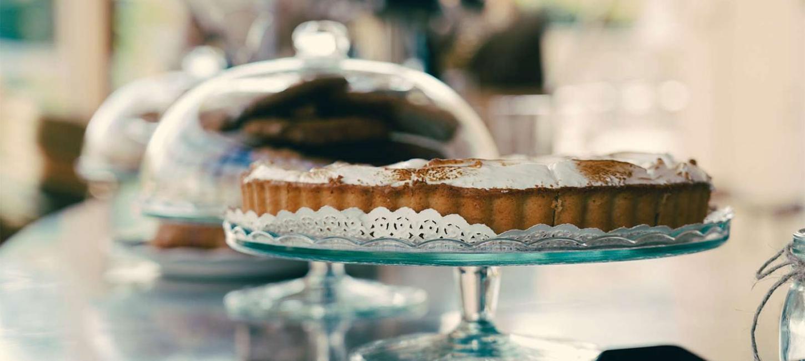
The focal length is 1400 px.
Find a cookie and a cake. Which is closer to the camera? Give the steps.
Cookie: pixel (316, 130), depth ≈ 109.1 cm
Cake: pixel (498, 189), depth ≈ 82.7 cm
Comparison: 82.7 < 109.1
Answer: cake
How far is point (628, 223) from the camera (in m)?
0.84
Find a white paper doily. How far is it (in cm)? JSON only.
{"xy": [449, 230], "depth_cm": 82.3}
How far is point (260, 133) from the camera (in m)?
1.12
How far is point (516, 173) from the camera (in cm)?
83.8
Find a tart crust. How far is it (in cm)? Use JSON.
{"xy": [499, 202], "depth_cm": 82.4}
